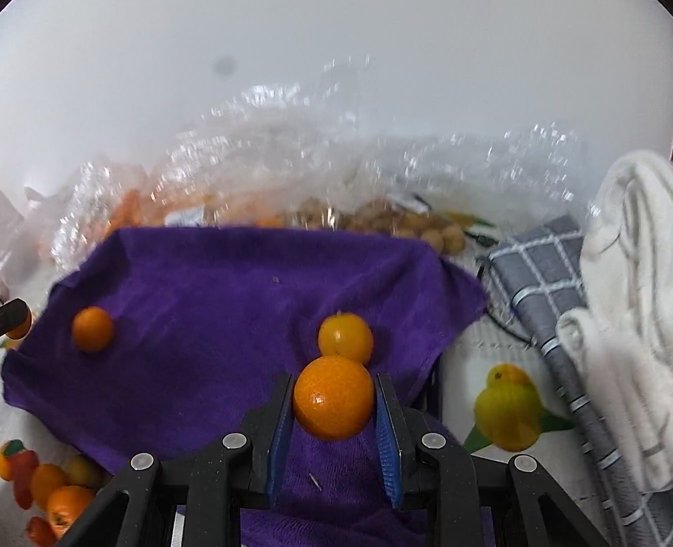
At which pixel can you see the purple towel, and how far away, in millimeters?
(207, 294), 240 millimeters

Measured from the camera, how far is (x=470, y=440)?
0.476 ft

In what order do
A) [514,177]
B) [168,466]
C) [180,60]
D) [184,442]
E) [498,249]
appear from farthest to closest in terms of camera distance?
[180,60]
[498,249]
[514,177]
[184,442]
[168,466]

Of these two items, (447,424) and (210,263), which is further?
(210,263)

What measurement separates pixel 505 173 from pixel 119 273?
36.3cm

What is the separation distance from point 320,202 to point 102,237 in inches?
9.85

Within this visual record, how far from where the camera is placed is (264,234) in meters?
0.25

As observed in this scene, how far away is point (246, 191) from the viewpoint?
0.28 m

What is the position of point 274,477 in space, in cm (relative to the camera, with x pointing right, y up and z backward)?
(-1.5, -5.1, -6.4)

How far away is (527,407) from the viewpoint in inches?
6.17

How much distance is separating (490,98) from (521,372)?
27.2 cm

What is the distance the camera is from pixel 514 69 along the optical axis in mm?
234

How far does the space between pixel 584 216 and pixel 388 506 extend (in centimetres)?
28.5

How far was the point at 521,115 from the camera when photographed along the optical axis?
264 millimetres

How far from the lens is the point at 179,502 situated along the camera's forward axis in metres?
0.06

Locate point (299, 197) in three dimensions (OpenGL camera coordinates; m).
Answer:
(-0.032, 0.066, -0.263)

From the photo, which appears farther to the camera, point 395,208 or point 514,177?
point 395,208

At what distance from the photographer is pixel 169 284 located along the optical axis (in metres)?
0.25

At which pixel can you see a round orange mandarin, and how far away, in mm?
(332, 397), 97 mm
